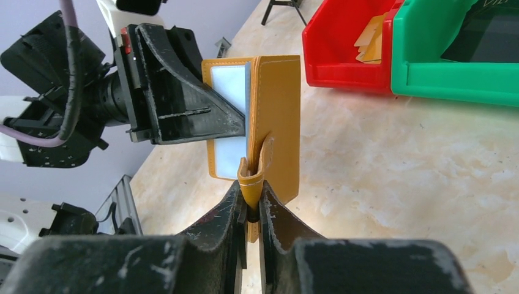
Q: In this photo, is the gripper on the left or the right side of the red bin at (339, 21)?
(A) right
(B) left
A: B
Q: The green bin at (428, 76) moves left: farther from gripper?
(A) No
(B) Yes
A: A
Q: To get the green bin at (428, 76) over to the red bin at (339, 21), would it have to move closer to the camera or farther from the camera?
(A) farther
(B) closer
A: A
Q: Should the red bin at (339, 21) go down or up in the frame in order to reach the green bin at (428, 76)?
(A) down
(B) up
A: A
